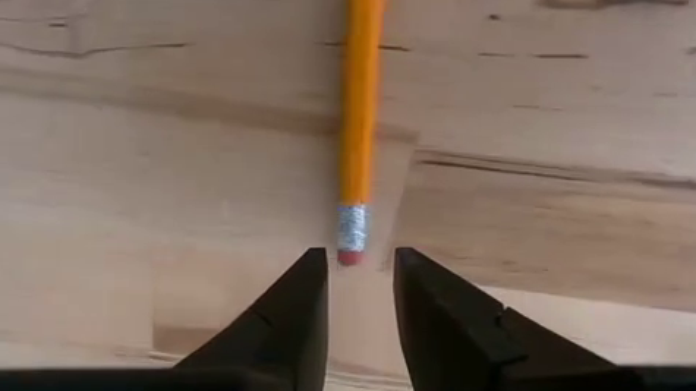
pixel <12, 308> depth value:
136 millimeters
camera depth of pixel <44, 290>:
132 millimeters
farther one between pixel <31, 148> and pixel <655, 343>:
Pixel <655, 343>
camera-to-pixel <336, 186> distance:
118 millimeters
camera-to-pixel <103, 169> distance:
113 millimeters
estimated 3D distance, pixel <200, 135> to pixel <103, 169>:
27 millimeters
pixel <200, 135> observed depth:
109 millimeters
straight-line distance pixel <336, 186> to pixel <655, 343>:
116 millimeters
